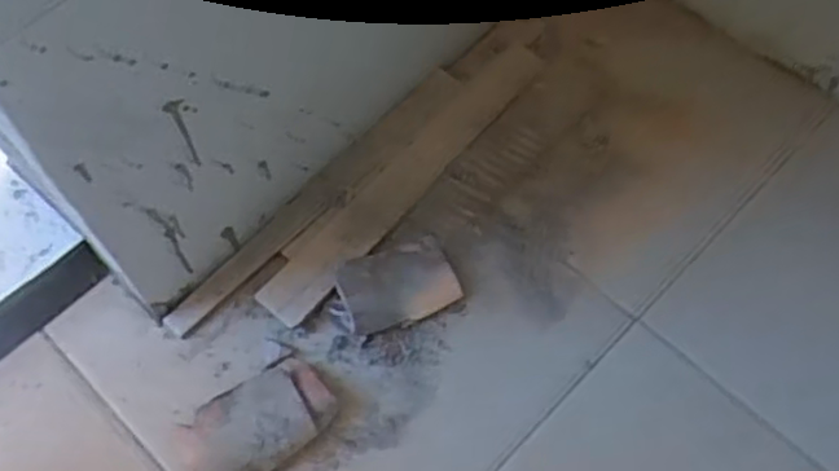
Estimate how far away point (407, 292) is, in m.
0.592
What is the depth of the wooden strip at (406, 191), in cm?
64.3
